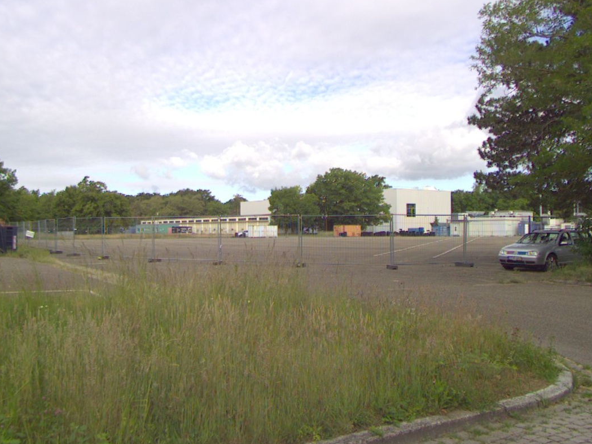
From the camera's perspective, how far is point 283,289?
8083mm

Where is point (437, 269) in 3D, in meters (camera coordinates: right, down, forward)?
(4.70, 1.56, 19.53)

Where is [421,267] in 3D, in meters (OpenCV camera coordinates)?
(4.35, 1.54, 20.33)

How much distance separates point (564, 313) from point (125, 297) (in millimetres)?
7886

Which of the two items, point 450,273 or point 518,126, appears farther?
point 518,126

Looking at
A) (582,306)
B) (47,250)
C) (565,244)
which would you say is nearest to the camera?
(582,306)

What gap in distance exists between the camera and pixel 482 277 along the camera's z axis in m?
17.4

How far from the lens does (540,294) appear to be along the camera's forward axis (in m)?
12.9

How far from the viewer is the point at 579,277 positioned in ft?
54.4

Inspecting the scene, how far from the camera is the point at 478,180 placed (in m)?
25.8

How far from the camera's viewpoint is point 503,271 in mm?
19484

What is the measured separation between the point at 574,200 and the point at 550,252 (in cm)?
1114

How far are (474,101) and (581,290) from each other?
46.0ft

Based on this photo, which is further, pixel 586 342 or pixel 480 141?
pixel 480 141

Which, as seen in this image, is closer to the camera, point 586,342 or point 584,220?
point 586,342

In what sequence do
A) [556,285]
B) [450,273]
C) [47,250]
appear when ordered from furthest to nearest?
[47,250] > [450,273] > [556,285]

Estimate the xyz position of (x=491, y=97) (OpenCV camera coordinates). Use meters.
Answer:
(7.30, -4.54, 22.08)

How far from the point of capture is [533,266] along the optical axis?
70.0 ft

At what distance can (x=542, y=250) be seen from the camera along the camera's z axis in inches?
808

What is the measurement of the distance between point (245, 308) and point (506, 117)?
21.1 meters

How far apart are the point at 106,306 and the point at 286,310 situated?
2.33 metres

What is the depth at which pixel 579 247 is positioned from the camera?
1869cm

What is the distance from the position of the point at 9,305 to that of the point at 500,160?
22974 mm
